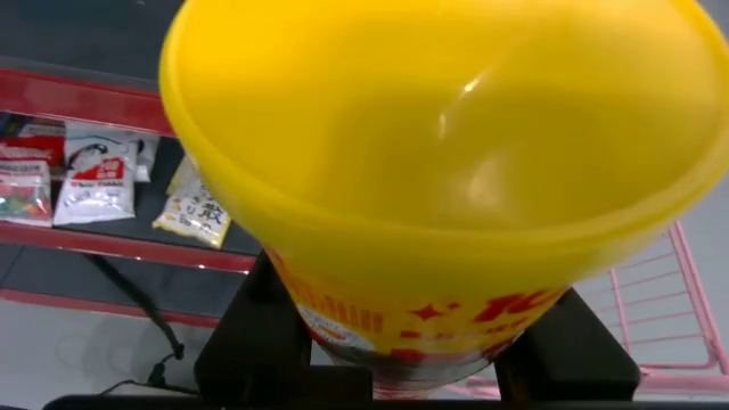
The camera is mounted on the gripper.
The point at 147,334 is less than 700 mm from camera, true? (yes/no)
no
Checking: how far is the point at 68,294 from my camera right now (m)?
Seen from the camera, the point at 68,294 lies at a depth of 1.015 m.
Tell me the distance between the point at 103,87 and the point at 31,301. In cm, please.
The real-world distance between the point at 103,87 and the point at 31,301 is approximately 105.1 cm.
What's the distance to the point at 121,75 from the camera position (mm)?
The point at 121,75 lies at roughly 328 mm from the camera.
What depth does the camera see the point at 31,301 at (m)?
Relative to the camera, the point at 31,301 sits at a depth of 1.031 m.
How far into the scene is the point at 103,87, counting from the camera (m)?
The distance from the camera to the point at 103,87 is 0.325 m.
